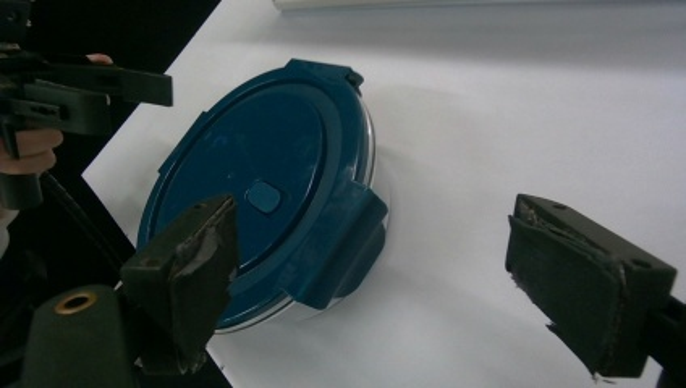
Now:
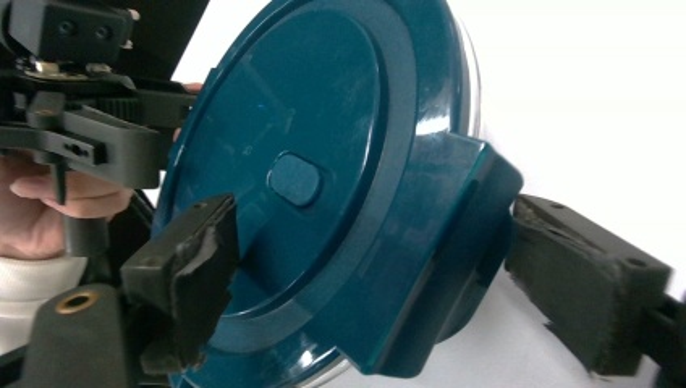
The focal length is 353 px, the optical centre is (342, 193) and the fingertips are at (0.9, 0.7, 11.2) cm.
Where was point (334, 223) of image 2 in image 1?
[285, 225]
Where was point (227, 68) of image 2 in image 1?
[216, 115]
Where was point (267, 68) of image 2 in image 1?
[248, 124]
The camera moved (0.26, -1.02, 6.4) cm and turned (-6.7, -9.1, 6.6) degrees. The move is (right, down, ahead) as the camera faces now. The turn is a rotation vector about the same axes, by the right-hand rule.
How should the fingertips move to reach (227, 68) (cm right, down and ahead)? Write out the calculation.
Same point in image 1: (216, 115)
Lens distortion: small
Corrected for the turn = (216, 115) rotated by (6.7, 9.1, -6.6) degrees = (263, 87)
Parallax in x = 263 - 227 = 36 px
Pixels from centre = 263 - 342 = -79 px
Depth = (focal length * move right - pixels from centre * move ahead) / parallax = (353 * 0.26 - (-79) * 6.4) / 36 = (91.78 - (-505.6)) / 36 = 597.38 / 36 = 16.6 cm
Right of the camera = (x - centre x) * depth / focal length = (227 - 342) * 16.6 / 353 = -5.4 cm
Down from the camera = (y - centre y) * depth / focal length = (68 - 193) * 16.6 / 353 = -5.9 cm
From the fingertips = (right, down, depth) - fingertips = (-5.4, -5.9, 16.6) - (0.9, 0.7, 11.2) = (-6.3, -6.6, 5.4) cm
Between the fingers? no
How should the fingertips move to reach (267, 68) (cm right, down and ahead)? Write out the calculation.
Same point in image 1: (248, 124)
Lens distortion: small
Corrected for the turn = (248, 124) rotated by (6.7, 9.1, -6.6) degrees = (295, 91)
Parallax in x = 295 - 267 = 28 px
Pixels from centre = 295 - 342 = -47 px
Depth = (focal length * move right - pixels from centre * move ahead) / parallax = (353 * 0.26 - (-47) * 6.4) / 28 = (91.78 - (-300.8)) / 28 = 392.58 / 28 = 14.0 cm
Right of the camera = (x - centre x) * depth / focal length = (267 - 342) * 14.0 / 353 = -3.0 cm
Down from the camera = (y - centre y) * depth / focal length = (68 - 193) * 14.0 / 353 = -5.0 cm
From the fingertips = (right, down, depth) - fingertips = (-3.0, -5.0, 14.0) - (0.9, 0.7, 11.2) = (-3.9, -5.7, 2.8) cm
Between the fingers? no
